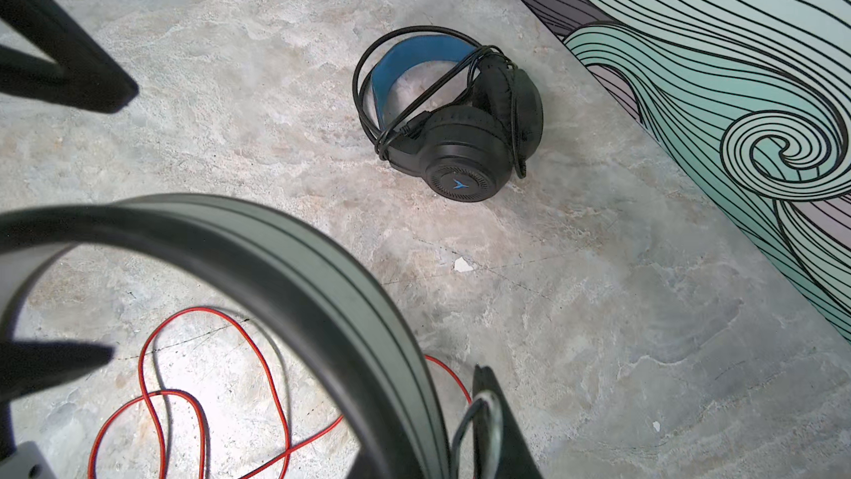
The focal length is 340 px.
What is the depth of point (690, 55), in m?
0.394
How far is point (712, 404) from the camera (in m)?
0.359
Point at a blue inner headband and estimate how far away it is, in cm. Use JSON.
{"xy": [425, 48], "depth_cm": 41.9}
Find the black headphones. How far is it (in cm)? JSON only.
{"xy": [462, 145], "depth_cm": 31.0}
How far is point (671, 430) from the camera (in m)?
0.346
